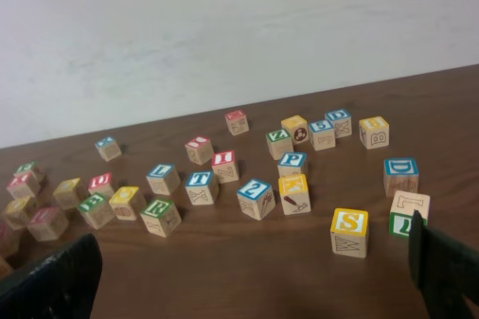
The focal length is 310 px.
the red-faced cube near [225, 168] L/R of the jaws:
left
jaw tips to the red-faced cube near [225, 168] forward along the gripper's pointing direction:
0.284 metres
camera range to the block near [349, 230]:
0.268 metres
the block near [349, 230] lateral offset from jaws:
0.086 metres right
